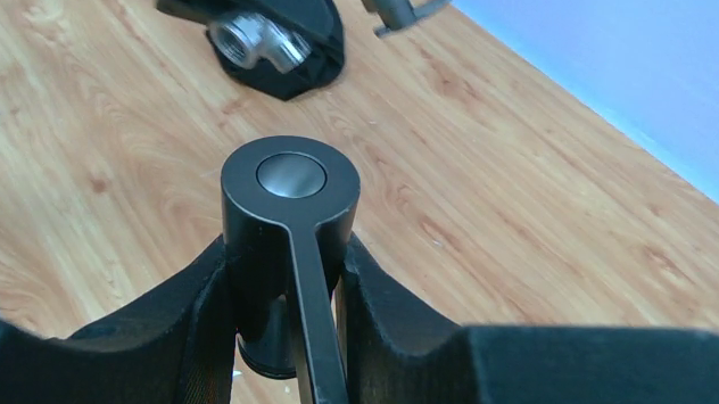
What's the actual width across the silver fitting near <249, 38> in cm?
About 2.4 cm.
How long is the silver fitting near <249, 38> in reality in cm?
About 4.4 cm.
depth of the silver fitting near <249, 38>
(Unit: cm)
About 21.8 cm.
